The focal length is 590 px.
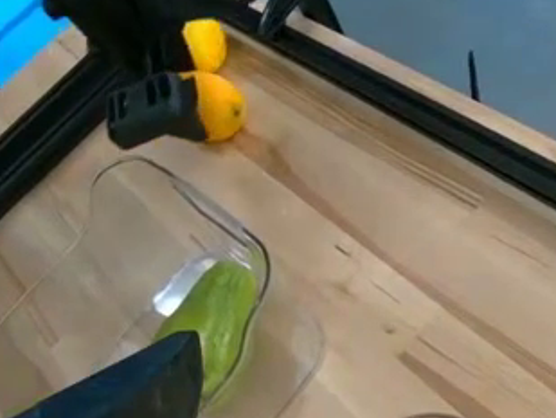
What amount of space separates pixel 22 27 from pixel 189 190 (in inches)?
87.33

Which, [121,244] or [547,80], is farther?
[547,80]

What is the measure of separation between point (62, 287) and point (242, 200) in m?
0.175

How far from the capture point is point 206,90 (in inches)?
20.21

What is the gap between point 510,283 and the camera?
0.352 meters

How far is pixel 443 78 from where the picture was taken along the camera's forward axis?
1640mm

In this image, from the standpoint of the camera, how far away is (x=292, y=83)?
1.757 ft

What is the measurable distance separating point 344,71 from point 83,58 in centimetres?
31.5

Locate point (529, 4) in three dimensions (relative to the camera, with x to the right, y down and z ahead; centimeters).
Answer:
(72.8, -59.1, 164.7)

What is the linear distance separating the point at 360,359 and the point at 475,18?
5.201ft

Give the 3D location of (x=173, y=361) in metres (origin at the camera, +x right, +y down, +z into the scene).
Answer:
(-0.016, 0.024, 0.093)

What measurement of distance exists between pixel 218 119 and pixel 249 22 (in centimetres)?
12.3

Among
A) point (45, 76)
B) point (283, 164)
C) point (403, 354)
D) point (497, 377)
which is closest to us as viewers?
point (497, 377)

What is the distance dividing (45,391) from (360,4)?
1.754 m

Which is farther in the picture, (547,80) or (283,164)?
(547,80)

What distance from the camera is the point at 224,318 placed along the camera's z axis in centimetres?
36.6

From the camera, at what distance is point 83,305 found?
0.501 m

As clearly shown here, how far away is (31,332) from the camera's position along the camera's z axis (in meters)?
0.511

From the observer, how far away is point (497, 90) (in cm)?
154.0

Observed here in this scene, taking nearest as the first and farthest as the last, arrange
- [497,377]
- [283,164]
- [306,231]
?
[497,377] < [306,231] < [283,164]

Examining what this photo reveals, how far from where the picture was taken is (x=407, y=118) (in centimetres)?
45.1

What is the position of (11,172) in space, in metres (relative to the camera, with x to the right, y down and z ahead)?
(-0.259, -0.034, 0.621)

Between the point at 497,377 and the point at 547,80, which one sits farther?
the point at 547,80
